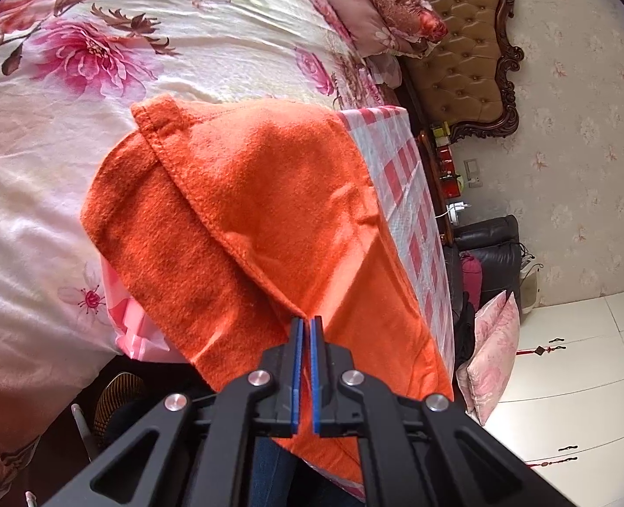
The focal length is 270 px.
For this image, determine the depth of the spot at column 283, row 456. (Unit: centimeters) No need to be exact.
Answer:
20 centimeters.
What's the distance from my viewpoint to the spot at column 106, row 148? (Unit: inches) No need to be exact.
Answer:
6 inches.
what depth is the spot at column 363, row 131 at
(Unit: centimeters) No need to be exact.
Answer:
28 centimeters.
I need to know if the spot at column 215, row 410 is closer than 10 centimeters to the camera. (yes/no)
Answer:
Yes.
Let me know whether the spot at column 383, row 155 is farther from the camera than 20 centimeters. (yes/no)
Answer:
Yes.
